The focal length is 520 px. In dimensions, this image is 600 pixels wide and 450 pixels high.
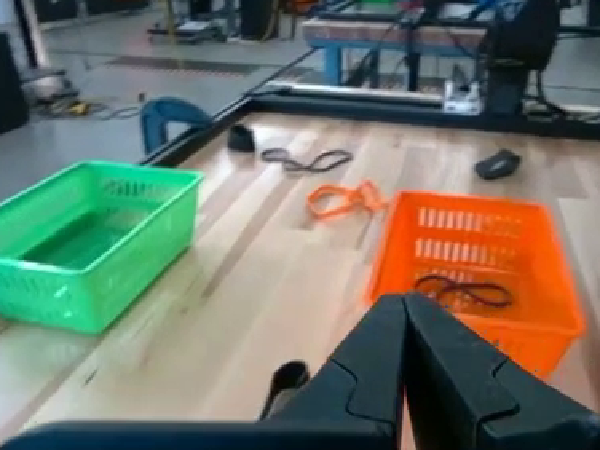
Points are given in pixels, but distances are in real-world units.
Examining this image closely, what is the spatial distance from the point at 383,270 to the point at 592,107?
584 millimetres

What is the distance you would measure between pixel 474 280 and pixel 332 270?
10.7 cm

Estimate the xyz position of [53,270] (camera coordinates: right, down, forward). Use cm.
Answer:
(-13.7, 2.6, 30.6)

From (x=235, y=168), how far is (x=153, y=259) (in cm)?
22.2

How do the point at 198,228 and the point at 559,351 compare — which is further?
the point at 198,228

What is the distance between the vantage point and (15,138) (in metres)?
3.36

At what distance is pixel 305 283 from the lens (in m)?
0.38

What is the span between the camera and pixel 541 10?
23.51 inches

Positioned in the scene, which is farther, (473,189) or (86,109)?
(86,109)

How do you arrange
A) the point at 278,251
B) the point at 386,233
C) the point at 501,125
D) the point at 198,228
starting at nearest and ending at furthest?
the point at 386,233 < the point at 278,251 < the point at 198,228 < the point at 501,125

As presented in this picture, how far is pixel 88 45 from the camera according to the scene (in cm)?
520.9

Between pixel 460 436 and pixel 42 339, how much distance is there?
0.33 metres

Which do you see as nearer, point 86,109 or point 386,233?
point 386,233

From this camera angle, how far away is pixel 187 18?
5.27 m

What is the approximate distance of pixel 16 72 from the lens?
3.49 m

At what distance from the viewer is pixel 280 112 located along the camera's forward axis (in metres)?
0.77

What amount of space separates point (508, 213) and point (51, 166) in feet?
9.95

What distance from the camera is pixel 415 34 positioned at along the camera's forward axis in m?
1.63

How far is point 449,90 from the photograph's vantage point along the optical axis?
2.589 feet

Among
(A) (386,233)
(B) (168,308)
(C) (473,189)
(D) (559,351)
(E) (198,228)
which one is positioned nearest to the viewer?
(D) (559,351)

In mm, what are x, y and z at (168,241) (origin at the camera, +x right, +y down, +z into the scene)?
(-96, 13, 396)

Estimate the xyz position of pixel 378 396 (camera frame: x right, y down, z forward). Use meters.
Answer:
(0.010, 0.021, 0.062)

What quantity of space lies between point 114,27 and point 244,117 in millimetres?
5552
